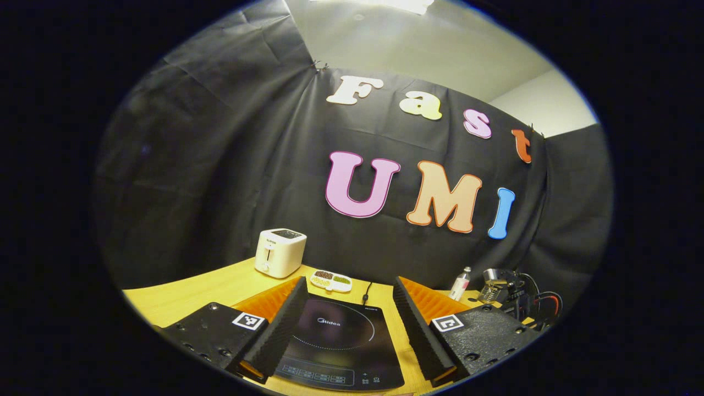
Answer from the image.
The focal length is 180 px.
What's the camera's distance to the surface at (246, 128) in centimetres? Reply in plain English. -> I'd say 57.1 centimeters.
Find the depth of the white toaster @ (279, 252). Report lengths in centimetres. Reply in plain English. -> About 51.4 centimeters.
What's the distance to the surface at (271, 270) from the camera position in centimetres? Reply in plain English. -> Somewhere near 50.2 centimeters.
